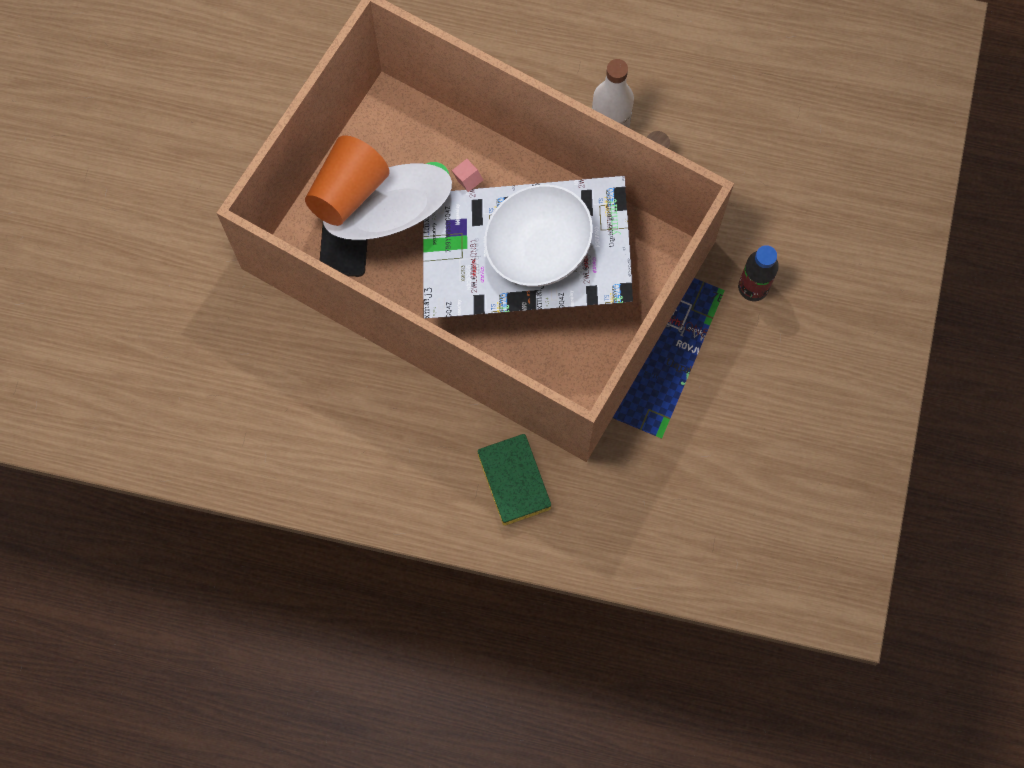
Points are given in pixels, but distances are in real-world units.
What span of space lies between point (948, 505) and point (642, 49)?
1.13m

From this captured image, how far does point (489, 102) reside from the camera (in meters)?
2.45

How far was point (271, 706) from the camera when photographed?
3.02 metres

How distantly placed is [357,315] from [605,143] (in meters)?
0.43

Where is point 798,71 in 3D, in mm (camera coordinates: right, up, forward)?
(451, 492, 2573)

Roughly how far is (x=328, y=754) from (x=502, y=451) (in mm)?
912

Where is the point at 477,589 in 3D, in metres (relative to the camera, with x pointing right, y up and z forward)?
(-0.065, -0.387, 3.080)

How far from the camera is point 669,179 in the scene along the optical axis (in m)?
2.35

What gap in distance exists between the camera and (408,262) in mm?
2478

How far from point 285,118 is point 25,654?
4.225ft

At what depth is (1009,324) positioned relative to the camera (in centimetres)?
323.1

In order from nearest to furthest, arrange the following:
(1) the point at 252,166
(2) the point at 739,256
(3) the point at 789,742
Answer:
(1) the point at 252,166, (2) the point at 739,256, (3) the point at 789,742

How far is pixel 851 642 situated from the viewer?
2318 mm

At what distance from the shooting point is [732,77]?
2.57 metres

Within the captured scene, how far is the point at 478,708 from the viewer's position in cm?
301.7

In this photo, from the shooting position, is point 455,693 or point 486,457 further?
point 455,693

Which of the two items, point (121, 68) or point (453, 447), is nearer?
point (453, 447)
